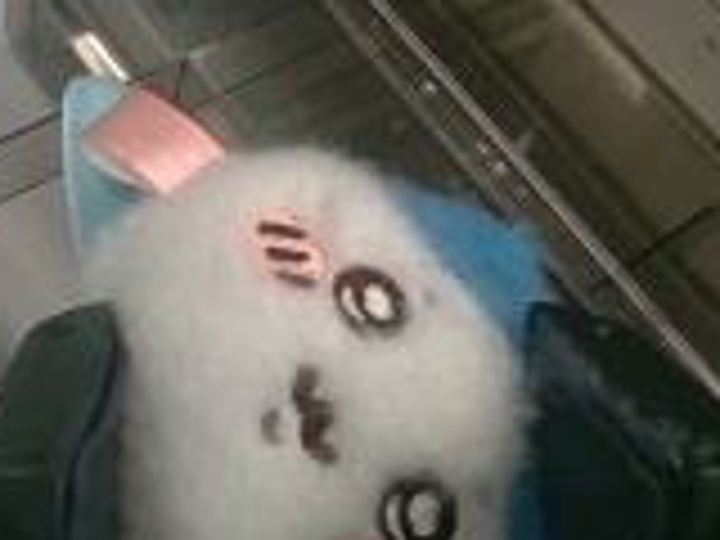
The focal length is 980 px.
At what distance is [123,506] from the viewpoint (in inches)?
3.36

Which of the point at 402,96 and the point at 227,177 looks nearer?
the point at 227,177

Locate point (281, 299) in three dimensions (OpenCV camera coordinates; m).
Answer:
(-0.007, 0.003, 0.084)

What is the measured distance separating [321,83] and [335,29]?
0.011 metres

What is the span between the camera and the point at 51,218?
9.56 inches

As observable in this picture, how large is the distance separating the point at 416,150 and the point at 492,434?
0.083m

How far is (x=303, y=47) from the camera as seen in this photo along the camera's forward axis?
17.4cm

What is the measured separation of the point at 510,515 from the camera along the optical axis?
0.090 meters

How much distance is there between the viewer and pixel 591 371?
86 mm

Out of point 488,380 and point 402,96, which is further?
point 402,96

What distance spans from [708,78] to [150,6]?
146 mm

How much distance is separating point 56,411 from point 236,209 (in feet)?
0.079

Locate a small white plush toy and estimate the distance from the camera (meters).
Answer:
[312,452], 0.083 meters

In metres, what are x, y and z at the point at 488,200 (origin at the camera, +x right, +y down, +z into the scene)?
(0.019, -0.011, 0.157)

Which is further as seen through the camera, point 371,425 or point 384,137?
point 384,137

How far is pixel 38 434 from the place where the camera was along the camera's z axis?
7.1 centimetres

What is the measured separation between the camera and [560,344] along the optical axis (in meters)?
0.091

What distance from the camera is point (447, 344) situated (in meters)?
0.087
